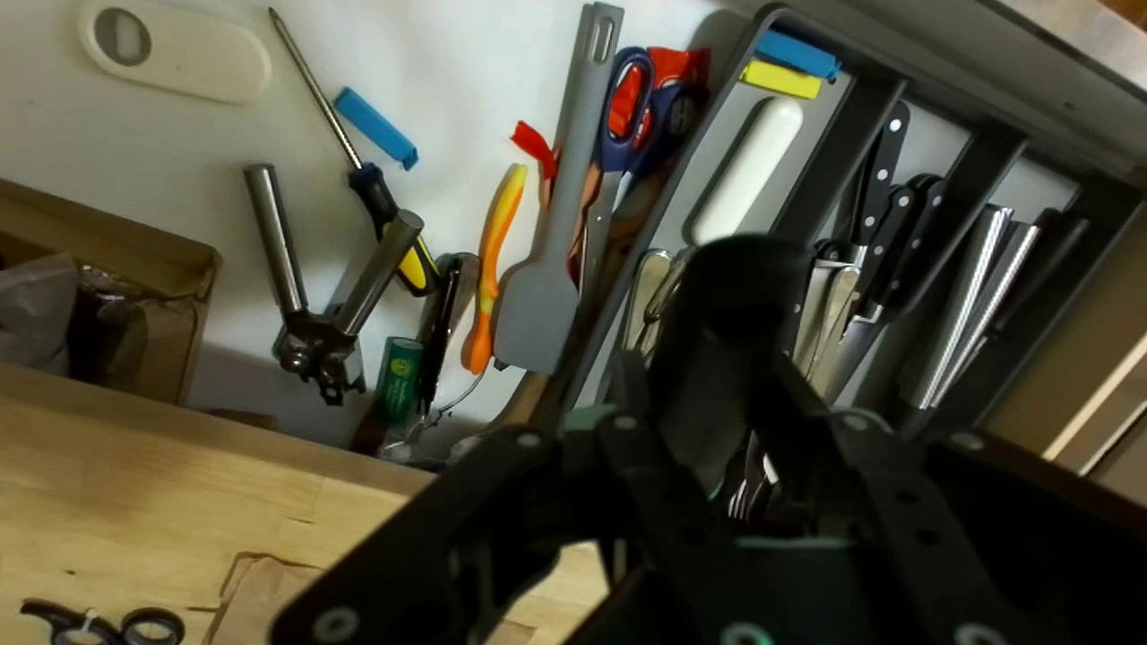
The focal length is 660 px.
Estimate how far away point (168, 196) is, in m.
0.441
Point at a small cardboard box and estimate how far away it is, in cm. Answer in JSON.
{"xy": [49, 225], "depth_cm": 41.0}
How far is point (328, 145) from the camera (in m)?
0.438
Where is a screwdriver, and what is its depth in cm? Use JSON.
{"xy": [419, 274], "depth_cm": 45.6}
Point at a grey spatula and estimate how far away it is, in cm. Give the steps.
Location: (539, 294)
Edges: (519, 366), (610, 71)
Size in the image = √((610 - 519)² + (366 - 71)²) = 309 px
Physical size ≈ 22.1 cm
Distance from the camera = focal length · physical size / size in the image = 660 · 22.1 / 309 = 47.2 cm
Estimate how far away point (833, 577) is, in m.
0.090
